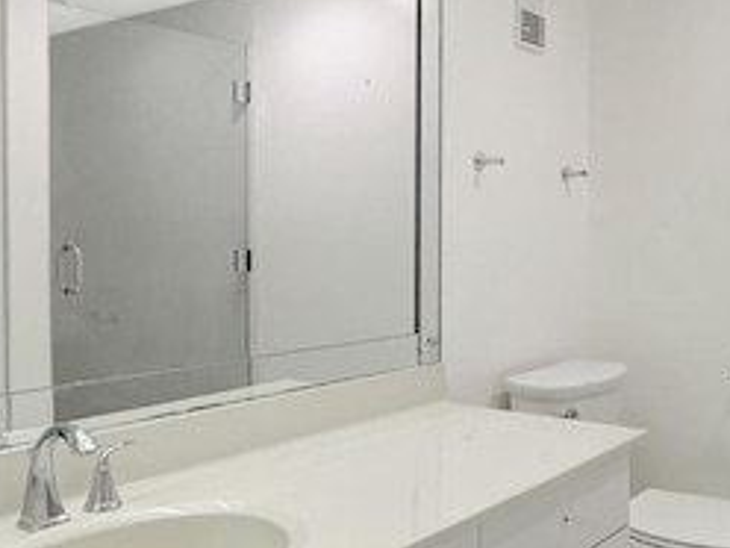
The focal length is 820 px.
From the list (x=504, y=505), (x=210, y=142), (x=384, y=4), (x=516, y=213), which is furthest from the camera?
(x=516, y=213)

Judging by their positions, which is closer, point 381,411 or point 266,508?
point 266,508

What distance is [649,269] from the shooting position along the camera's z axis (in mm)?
2478

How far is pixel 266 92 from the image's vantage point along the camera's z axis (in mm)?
1743

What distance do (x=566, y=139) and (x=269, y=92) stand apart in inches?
44.6

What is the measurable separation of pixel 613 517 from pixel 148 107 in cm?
117

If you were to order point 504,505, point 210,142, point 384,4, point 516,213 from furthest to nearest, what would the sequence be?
point 516,213 → point 384,4 → point 210,142 → point 504,505

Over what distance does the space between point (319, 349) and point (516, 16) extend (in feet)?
3.73

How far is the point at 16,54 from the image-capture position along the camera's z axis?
4.44 feet

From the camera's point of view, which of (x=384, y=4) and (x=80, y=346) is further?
(x=384, y=4)

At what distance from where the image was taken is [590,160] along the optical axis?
8.52 ft

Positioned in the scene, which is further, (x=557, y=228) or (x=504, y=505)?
(x=557, y=228)

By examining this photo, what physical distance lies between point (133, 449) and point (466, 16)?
1.34 m

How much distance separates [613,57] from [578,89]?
0.16m

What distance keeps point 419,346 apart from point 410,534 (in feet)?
2.92

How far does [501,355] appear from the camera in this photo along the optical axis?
2269 mm

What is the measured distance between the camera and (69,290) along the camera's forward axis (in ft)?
4.66

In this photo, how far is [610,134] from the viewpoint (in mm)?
2552

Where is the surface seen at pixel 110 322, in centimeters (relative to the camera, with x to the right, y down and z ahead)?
(-41, 8, 147)

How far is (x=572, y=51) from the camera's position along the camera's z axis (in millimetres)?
2521

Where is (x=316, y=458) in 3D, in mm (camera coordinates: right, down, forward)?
(-76, 337, 1572)

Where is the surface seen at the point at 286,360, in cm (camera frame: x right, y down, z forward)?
(-15, 18, 177)

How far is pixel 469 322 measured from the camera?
2169 millimetres
